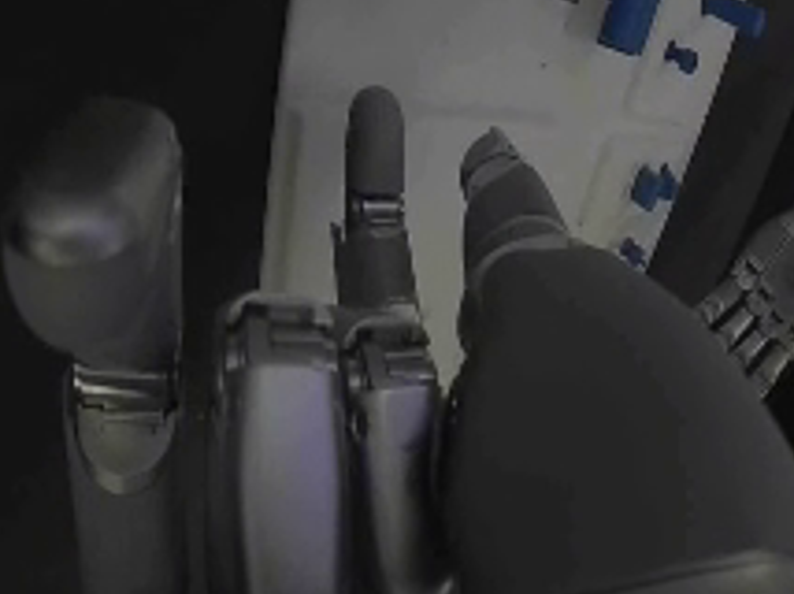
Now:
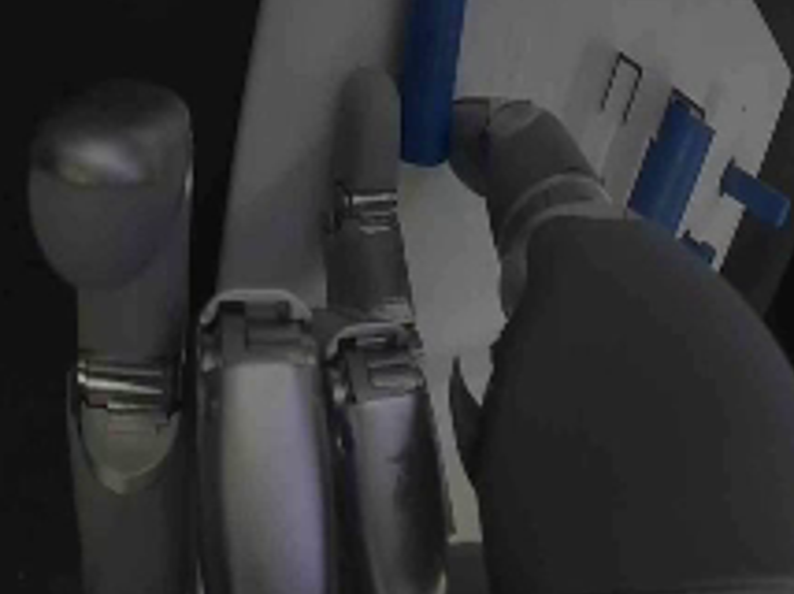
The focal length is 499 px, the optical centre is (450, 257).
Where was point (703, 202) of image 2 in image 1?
[684, 7]
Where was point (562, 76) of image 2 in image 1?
out of view
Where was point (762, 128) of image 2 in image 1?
out of view
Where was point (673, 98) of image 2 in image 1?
out of view
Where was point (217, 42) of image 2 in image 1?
out of view
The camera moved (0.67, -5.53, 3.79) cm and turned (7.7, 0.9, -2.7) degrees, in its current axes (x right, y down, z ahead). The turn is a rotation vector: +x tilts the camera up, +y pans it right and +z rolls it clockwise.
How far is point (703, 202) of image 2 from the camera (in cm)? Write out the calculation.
In image 1: (684, 7)
Lens distortion: too large to triangulate
Estimated depth: about 27.8 cm
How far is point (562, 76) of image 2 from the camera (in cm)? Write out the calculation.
In image 1: out of view, so can't triangulate
Estimated depth: about 16.4 cm
